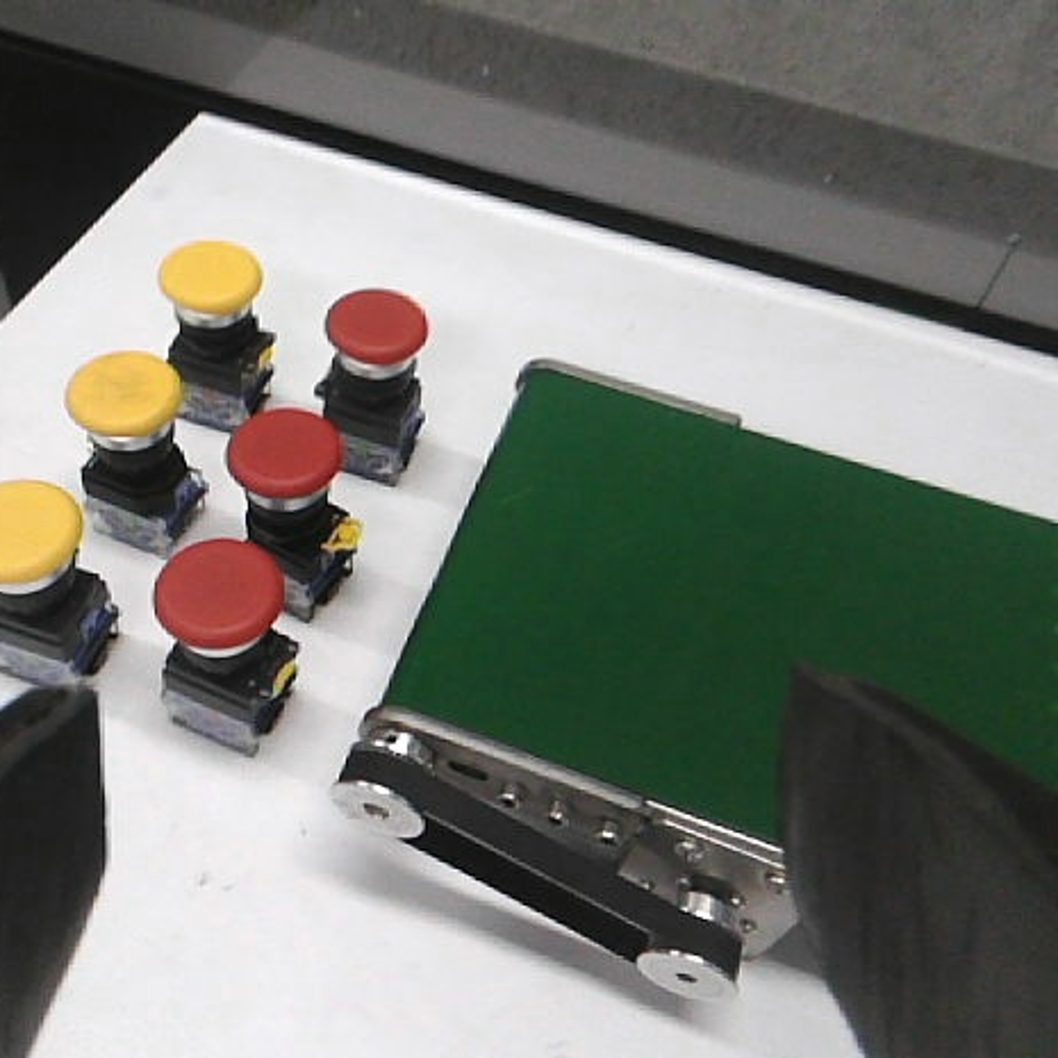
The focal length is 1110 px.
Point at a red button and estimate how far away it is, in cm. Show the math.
Location: (219, 592)
Edges: (155, 594), (283, 594)
Size in the image = 283 − 155 = 128 px
Physical size ≈ 3.7 cm
Depth = focal length × physical size ÷ size in the image = 1110 × 3.7 ÷ 128 = 32.1 cm
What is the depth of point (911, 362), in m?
0.526
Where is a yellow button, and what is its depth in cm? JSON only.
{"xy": [17, 533], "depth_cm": 33.4}
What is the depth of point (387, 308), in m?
0.410
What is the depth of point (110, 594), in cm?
41.0
